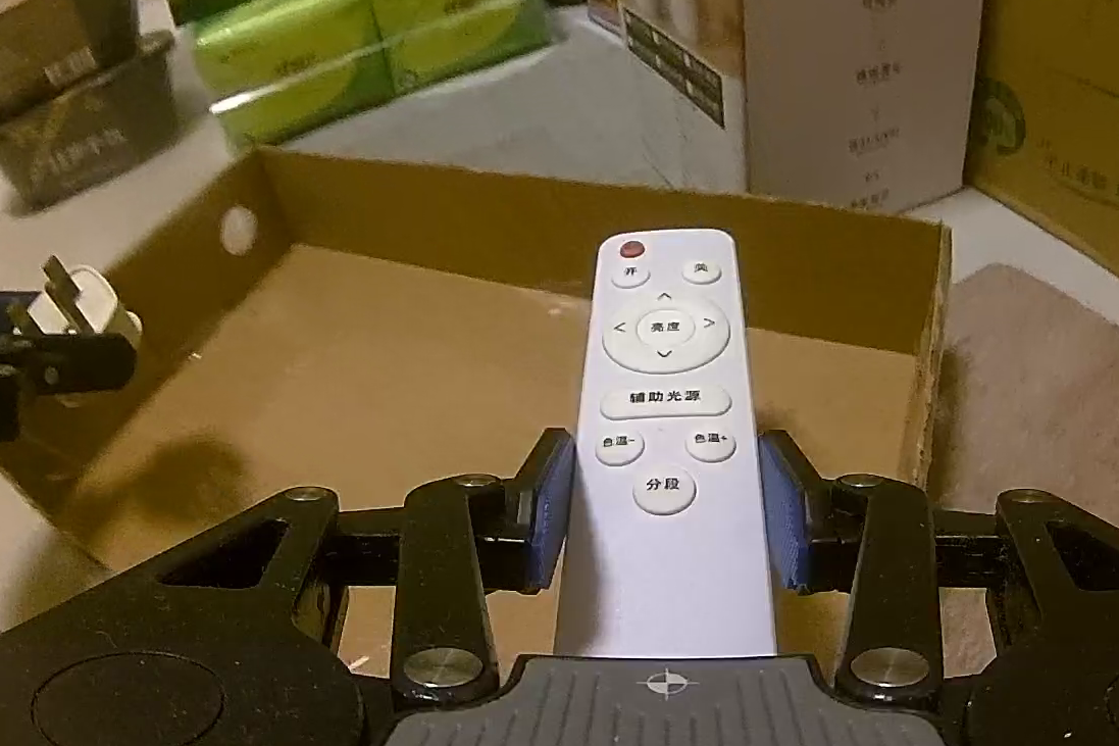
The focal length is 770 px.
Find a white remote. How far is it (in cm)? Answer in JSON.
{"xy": [664, 574], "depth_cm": 11.0}
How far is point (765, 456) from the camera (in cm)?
12.0
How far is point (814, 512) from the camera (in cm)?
9.7
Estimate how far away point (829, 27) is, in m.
0.291
